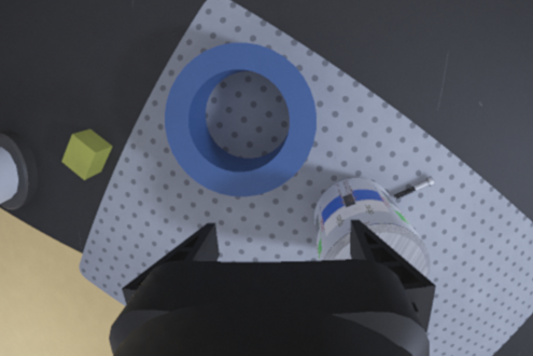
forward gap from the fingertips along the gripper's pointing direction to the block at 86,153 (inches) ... 4.4
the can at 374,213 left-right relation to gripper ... right
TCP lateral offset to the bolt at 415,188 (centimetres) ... 11.3 to the right
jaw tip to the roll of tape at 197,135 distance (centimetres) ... 13.6
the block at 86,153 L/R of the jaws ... left
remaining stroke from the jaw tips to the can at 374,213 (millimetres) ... 52
